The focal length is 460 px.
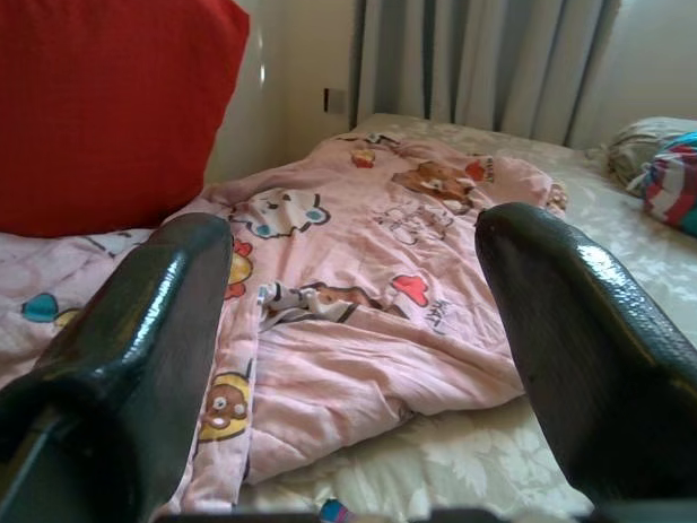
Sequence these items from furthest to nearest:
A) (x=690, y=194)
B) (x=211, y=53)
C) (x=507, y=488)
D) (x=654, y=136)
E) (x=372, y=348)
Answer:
(x=654, y=136), (x=690, y=194), (x=211, y=53), (x=372, y=348), (x=507, y=488)

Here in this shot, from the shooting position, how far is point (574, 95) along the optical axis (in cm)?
130.0

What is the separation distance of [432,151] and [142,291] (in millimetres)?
1147

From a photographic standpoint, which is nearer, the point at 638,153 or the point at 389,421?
the point at 389,421

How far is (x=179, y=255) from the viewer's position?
0.236 ft

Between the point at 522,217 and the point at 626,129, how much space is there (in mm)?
1289

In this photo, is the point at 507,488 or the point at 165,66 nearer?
the point at 507,488

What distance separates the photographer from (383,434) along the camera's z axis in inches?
20.08

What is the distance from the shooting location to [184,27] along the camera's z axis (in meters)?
0.62

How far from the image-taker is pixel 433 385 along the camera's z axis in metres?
0.52

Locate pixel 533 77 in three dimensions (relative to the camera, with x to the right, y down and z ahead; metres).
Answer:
(0.542, -0.540, 1.308)

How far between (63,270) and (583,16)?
133.7 centimetres

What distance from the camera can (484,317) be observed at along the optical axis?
66.2 cm

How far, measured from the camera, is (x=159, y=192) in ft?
2.61

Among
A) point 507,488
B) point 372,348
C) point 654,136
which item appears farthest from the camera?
point 654,136

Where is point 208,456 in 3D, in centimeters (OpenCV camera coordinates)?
(-13.0, 18.1, 41.8)

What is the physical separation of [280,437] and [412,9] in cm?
128.7

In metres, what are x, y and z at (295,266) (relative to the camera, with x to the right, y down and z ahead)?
(-0.086, 0.007, 0.726)

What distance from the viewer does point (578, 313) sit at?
0.07 meters

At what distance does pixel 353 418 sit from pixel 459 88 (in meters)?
1.24

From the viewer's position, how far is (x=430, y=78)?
1.44m

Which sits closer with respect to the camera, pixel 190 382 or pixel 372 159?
pixel 190 382

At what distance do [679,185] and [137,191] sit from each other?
104.0 centimetres
